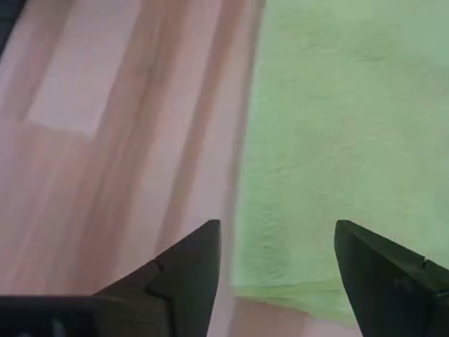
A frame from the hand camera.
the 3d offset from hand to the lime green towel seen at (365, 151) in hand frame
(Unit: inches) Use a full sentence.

Along the gripper's own axes, the lime green towel seen at (365, 151) is offset from the fingertips by 2.2 inches right, 0.2 inches up and 3.3 inches forward.

